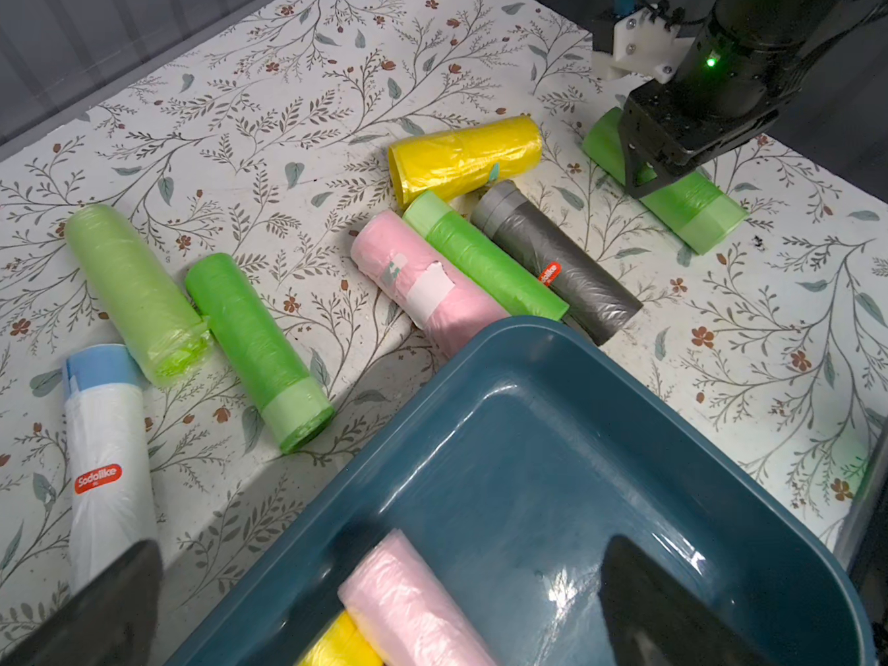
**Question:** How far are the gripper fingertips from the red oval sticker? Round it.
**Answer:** Approx. 25cm

